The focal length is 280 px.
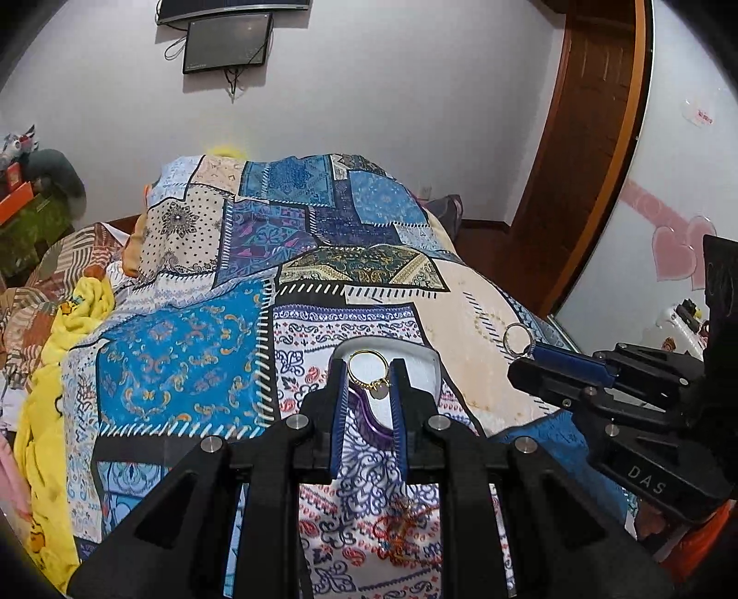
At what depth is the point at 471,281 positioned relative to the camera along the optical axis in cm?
43.4

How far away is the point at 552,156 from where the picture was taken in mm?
1523

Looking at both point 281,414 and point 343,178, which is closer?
point 281,414

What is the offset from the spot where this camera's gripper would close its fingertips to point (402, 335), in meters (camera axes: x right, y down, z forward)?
(0.037, 0.008, 0.181)

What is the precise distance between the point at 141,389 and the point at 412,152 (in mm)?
1704

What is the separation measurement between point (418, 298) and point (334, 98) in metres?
1.313

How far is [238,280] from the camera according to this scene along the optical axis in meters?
0.398

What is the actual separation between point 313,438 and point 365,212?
27.32 inches

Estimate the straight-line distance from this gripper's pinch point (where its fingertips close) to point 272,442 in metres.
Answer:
0.067

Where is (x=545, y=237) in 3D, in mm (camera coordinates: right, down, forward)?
(1263, -424, 1728)

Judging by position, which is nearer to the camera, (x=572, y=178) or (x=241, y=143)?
(x=241, y=143)

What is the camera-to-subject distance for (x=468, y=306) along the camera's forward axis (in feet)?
1.256

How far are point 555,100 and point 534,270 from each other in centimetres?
132.2

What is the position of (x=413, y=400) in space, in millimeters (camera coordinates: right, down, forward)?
(15, 35, 91)

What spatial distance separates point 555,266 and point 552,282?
0.420 ft

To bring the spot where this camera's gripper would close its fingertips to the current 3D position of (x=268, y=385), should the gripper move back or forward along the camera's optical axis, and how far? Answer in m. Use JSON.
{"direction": "forward", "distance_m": 0.102}

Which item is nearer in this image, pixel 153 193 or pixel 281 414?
pixel 281 414

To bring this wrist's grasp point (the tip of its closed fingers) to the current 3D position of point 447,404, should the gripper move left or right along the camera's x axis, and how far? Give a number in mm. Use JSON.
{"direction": "right", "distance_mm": 73}

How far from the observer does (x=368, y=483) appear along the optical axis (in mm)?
179

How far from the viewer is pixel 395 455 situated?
0.201m

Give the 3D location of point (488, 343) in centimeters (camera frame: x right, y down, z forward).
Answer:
(15.0, 5.8, 33.2)

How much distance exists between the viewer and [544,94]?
1395 mm

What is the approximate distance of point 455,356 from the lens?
0.303m

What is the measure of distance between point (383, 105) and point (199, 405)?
157.0cm

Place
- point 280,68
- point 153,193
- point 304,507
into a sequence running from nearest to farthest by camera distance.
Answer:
1. point 304,507
2. point 153,193
3. point 280,68

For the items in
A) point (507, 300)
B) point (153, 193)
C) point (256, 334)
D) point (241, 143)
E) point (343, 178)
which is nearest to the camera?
point (256, 334)

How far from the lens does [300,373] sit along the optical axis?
25.4cm
